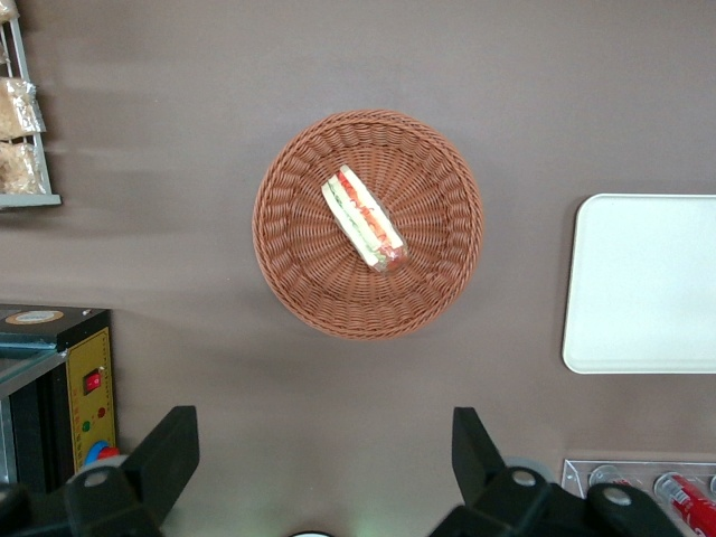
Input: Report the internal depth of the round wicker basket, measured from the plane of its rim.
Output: 1.8 in.
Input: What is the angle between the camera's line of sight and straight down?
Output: 10 deg.
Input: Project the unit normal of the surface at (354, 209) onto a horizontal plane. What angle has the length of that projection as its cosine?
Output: 47 deg.
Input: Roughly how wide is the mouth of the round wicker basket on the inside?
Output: 10.9 in.
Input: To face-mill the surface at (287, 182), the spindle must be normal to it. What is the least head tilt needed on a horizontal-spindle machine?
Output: 31 deg.
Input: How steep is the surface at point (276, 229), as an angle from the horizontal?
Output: 58 deg.
